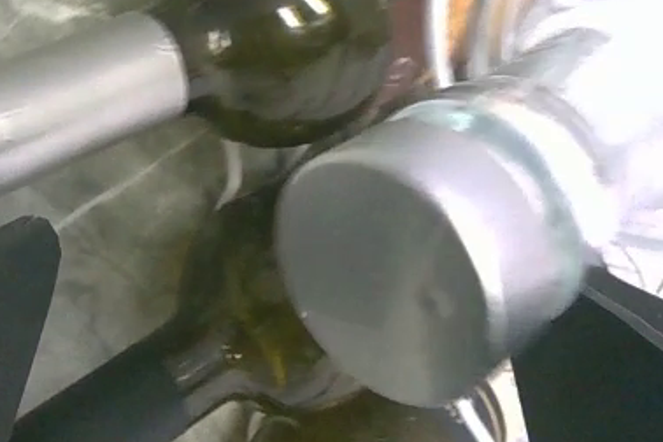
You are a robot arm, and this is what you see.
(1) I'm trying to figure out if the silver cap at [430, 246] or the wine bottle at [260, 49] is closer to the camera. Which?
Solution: silver cap
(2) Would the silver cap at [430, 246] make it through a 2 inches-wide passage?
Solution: Yep.
